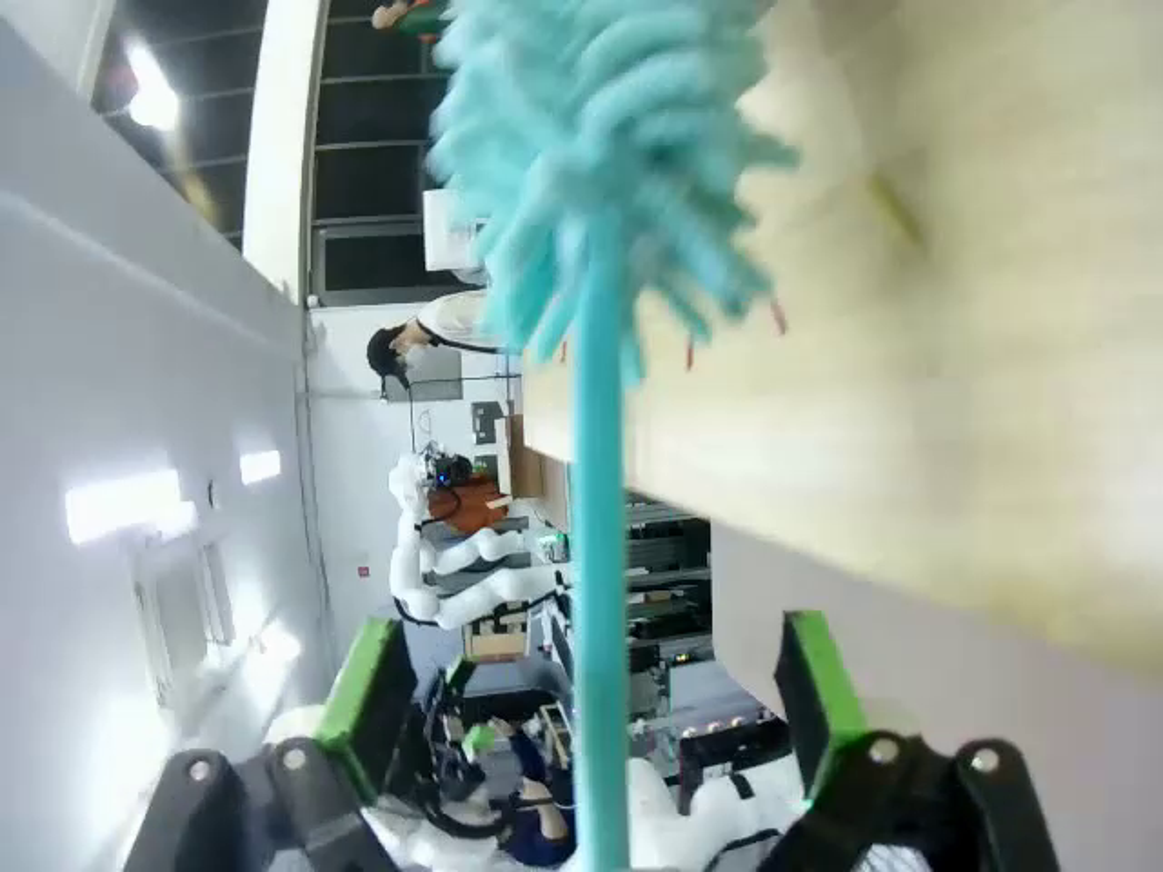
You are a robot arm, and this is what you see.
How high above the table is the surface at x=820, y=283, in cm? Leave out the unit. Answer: 0.0
